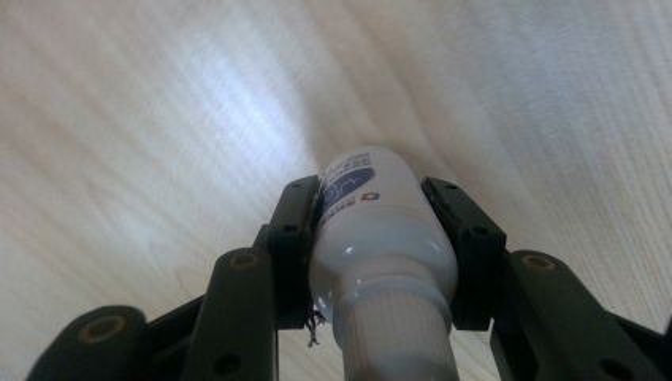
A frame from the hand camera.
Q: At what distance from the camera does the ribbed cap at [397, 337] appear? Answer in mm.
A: Approximately 55 mm.
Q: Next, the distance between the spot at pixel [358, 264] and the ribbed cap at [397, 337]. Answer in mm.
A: Just about 17 mm.
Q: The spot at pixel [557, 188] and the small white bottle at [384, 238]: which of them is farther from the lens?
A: The spot at pixel [557, 188] is deeper.
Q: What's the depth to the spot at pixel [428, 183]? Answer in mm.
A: Maybe 120 mm.
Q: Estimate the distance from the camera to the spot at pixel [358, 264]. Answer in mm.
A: I'd estimate 69 mm.
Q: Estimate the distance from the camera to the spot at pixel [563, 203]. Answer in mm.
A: Depth: 126 mm.
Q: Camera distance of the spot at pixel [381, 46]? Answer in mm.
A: 106 mm.
